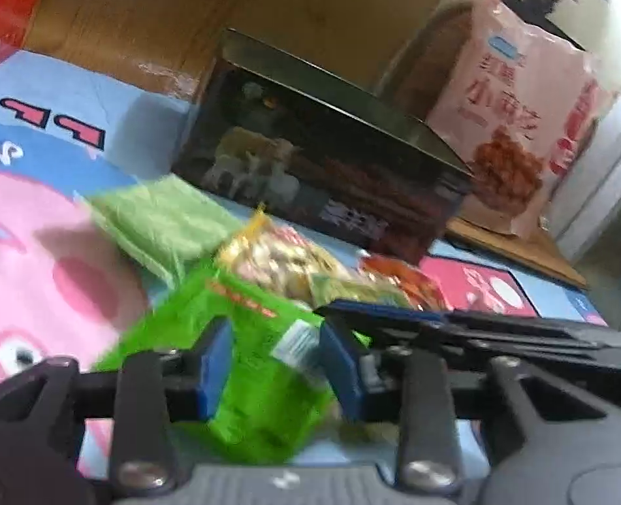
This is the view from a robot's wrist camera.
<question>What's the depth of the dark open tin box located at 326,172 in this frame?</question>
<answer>31 centimeters.</answer>
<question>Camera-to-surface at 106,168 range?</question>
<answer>26 centimeters.</answer>
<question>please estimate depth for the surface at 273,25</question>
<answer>42 centimeters.</answer>
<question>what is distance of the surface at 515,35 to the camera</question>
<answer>44 centimeters.</answer>
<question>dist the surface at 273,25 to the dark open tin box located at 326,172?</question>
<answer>20 centimeters.</answer>
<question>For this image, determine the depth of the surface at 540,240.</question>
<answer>62 centimeters.</answer>
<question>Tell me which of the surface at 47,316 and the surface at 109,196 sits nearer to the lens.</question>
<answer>The surface at 47,316.</answer>
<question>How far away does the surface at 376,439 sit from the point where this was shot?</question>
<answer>21 centimeters.</answer>
